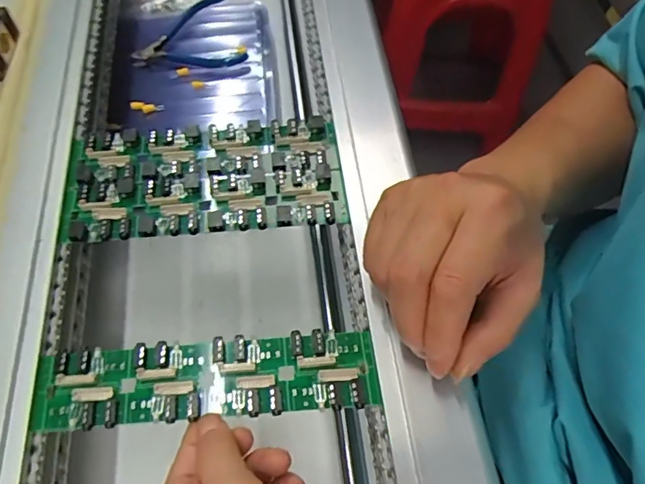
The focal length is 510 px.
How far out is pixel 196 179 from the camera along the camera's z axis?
0.329m

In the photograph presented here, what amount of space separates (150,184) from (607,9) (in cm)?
180.8

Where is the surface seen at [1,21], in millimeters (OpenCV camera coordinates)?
(-237, -163, 367)

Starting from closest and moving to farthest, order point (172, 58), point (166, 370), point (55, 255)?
1. point (166, 370)
2. point (55, 255)
3. point (172, 58)

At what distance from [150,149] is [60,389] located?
167 mm

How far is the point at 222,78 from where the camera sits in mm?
503

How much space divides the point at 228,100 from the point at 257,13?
0.410ft

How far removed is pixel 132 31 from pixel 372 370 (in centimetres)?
44.6

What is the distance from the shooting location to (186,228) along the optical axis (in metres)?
0.318

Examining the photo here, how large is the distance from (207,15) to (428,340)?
0.444 metres

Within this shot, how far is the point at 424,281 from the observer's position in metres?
0.234

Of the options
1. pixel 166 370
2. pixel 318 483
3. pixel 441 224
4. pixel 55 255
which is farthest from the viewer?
pixel 318 483

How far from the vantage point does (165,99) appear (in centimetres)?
48.1

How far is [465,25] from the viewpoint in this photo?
4.257ft

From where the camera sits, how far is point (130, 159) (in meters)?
0.339

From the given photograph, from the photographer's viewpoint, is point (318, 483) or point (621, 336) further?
point (318, 483)

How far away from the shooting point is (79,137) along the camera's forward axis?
35.3 cm

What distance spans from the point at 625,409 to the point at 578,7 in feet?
6.284

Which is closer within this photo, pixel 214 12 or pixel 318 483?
pixel 318 483

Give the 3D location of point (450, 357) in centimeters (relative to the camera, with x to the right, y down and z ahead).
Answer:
(5.9, 5.4, 23.7)

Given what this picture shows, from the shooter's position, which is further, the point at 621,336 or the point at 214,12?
the point at 214,12

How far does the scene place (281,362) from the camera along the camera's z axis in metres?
0.277

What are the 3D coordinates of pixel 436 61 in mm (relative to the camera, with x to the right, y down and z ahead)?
(280, -445, 1307)
